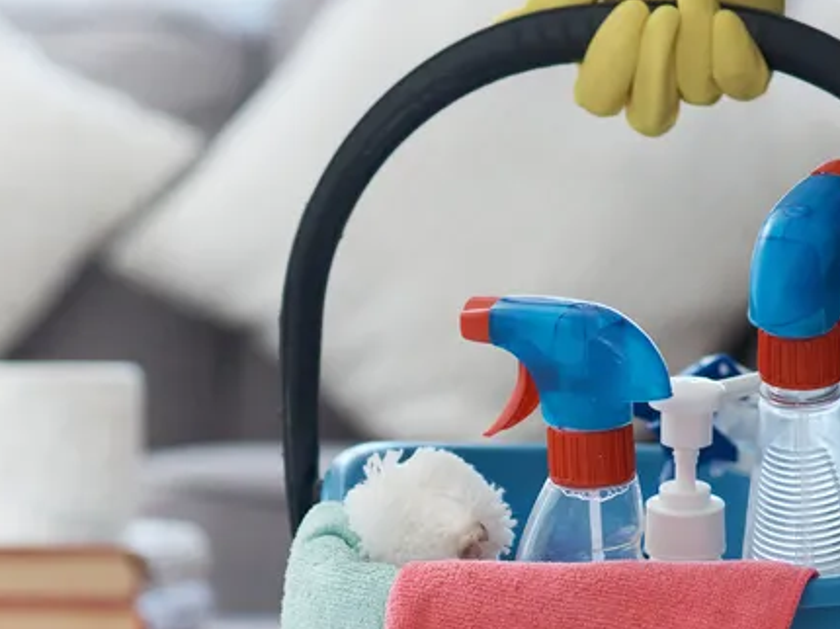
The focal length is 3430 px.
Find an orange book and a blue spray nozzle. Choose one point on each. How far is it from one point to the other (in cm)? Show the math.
Orange book: at (36, 624), depth ≈ 199.9 cm
Blue spray nozzle: at (569, 360), depth ≈ 141.4 cm
Gap across the image ≈ 31.6 cm
Depth gap = 199.9 − 141.4 = 58.5 cm
Distance = √(gap across the image² + depth gap²) = √(31.6² + 58.5²) = 66.5 cm
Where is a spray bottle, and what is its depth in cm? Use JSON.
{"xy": [807, 385], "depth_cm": 145.8}
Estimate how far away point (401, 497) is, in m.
1.42
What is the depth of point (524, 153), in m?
2.73
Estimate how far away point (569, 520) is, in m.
1.44
